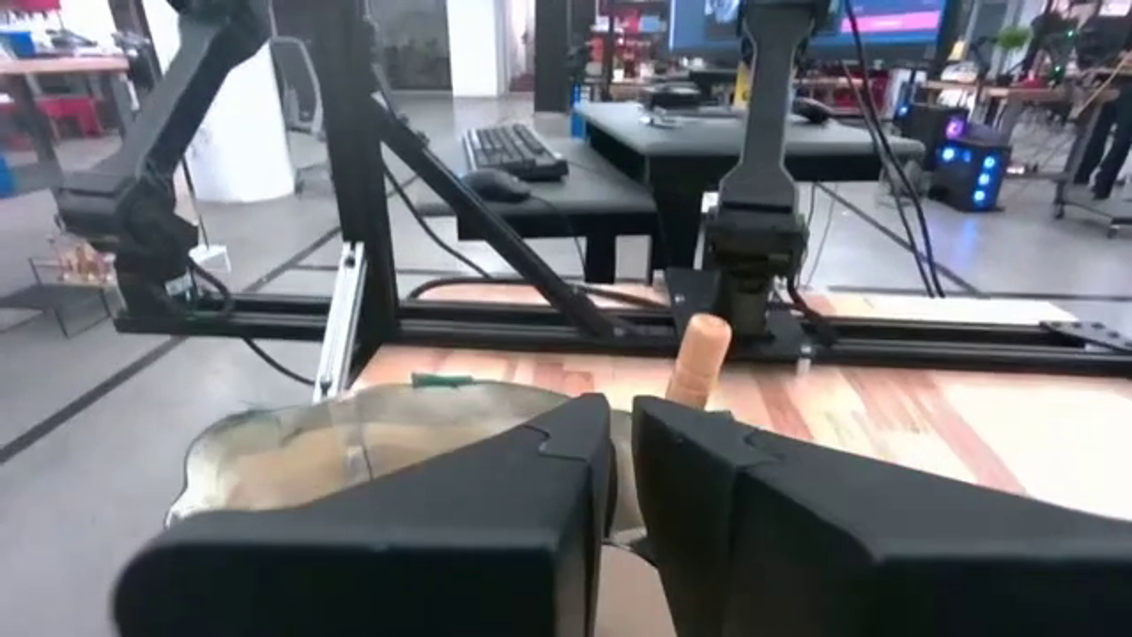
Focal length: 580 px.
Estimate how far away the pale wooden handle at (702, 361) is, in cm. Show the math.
True size ≈ 1.8 cm
Edge pixels: (677, 353), (721, 367)
Size in the image = sqrt((721 - 677)^2 + (367 - 353)^2) = 46 px
Depth = focal length * true size / size in the image = 580 * 1.8 / 46 = 22.7 cm
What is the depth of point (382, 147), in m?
0.510
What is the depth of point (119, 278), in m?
0.576
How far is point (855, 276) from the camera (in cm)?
320.6
